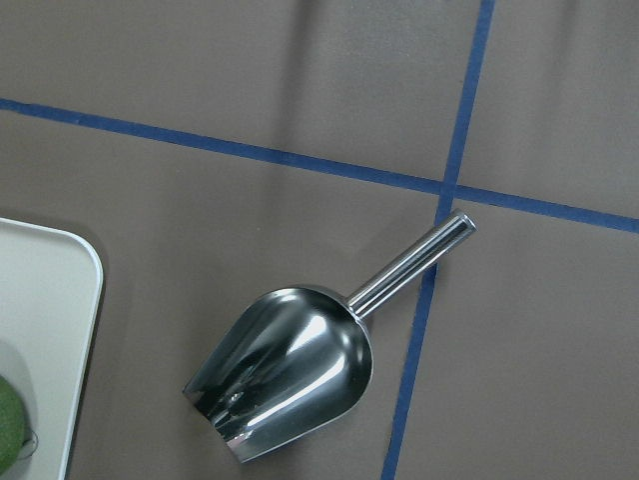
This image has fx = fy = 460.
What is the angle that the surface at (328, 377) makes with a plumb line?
83 degrees
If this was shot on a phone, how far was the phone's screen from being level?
4 degrees
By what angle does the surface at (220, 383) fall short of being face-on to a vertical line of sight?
22 degrees
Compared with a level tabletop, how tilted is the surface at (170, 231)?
0 degrees
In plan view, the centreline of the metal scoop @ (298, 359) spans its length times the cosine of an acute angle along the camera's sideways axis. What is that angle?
43 degrees
